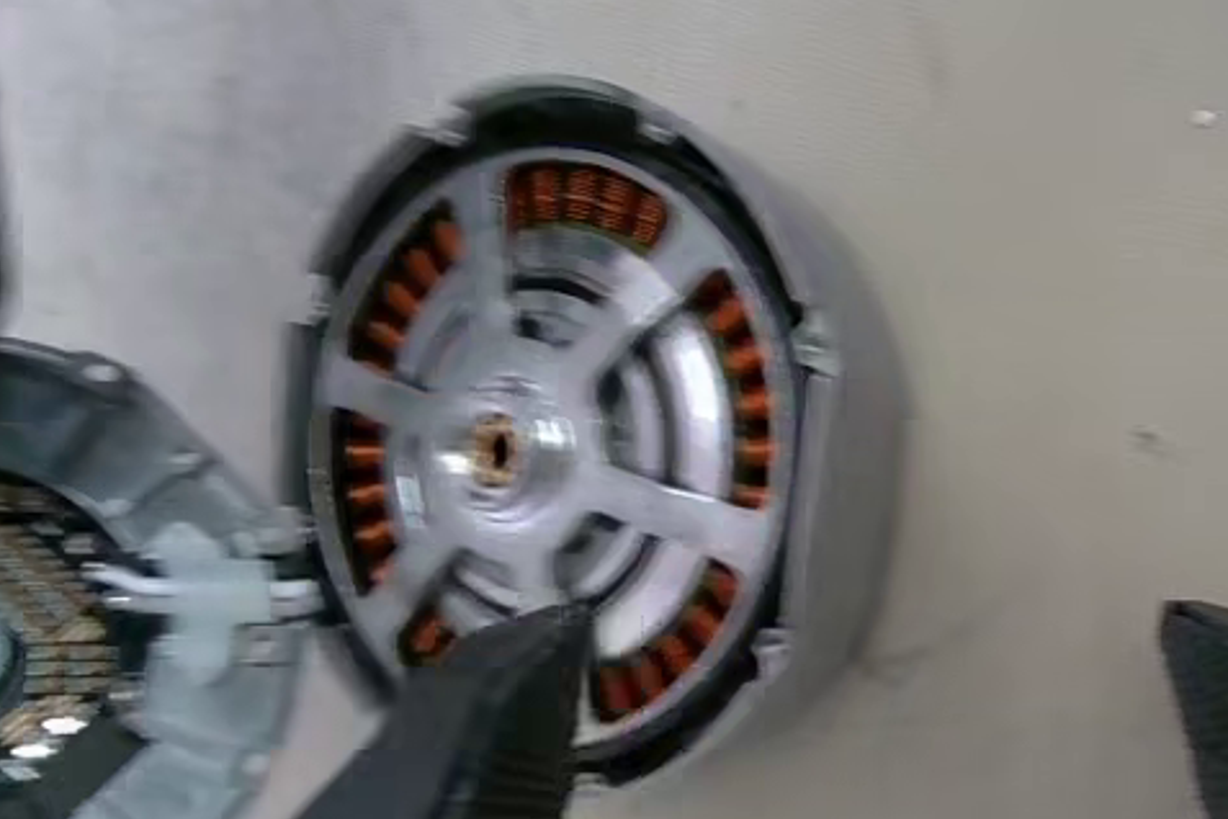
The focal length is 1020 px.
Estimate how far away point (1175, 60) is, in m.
0.112
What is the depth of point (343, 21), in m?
0.168
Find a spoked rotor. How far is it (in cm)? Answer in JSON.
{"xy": [547, 454], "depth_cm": 12.6}
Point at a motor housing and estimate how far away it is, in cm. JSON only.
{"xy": [830, 418], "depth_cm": 11.0}
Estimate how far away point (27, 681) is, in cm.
11.7
